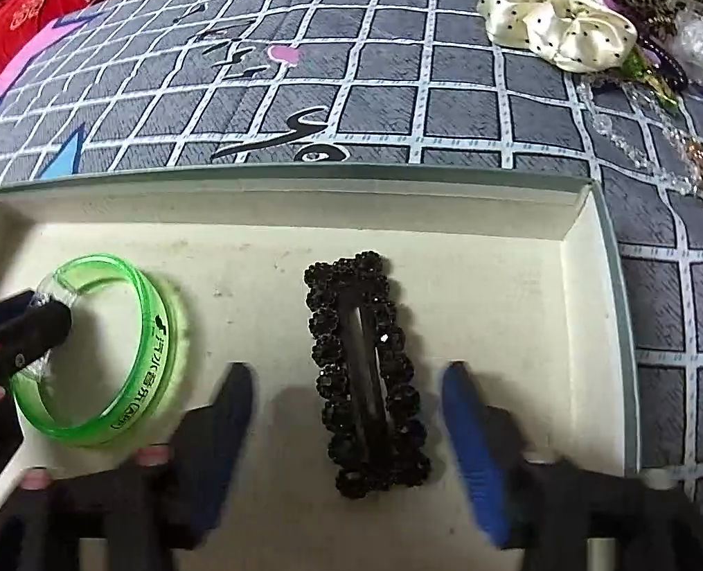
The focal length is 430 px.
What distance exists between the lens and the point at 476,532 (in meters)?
0.11

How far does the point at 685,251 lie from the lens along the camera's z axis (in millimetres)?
136

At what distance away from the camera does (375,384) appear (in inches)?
4.96

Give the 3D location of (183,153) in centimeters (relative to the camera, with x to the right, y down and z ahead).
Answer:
(-8.4, -6.5, 19.3)

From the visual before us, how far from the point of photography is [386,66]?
203 mm

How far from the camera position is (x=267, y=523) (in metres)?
0.12

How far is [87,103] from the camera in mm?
235

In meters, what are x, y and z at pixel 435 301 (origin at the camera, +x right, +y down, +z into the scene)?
(0.028, 0.006, 0.142)

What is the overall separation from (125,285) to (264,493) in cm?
10.0

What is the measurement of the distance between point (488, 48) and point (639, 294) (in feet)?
0.51

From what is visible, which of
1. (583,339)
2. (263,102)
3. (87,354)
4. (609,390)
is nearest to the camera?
(609,390)

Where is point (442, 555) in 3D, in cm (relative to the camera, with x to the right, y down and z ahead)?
(2.7, 8.1, 10.7)

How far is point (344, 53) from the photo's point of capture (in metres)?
0.21

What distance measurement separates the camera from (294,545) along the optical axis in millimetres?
112

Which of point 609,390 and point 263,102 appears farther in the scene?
point 263,102

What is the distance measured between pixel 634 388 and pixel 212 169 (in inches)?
5.91

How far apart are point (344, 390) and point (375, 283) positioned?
37 mm

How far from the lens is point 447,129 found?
0.18 meters

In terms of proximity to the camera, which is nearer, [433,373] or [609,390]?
[609,390]

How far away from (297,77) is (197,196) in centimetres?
10.0

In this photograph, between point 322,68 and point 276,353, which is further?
point 322,68

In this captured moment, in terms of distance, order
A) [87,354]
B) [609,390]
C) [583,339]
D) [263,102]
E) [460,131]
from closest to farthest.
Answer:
1. [609,390]
2. [583,339]
3. [87,354]
4. [460,131]
5. [263,102]

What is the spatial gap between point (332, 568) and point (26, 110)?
37.8 cm
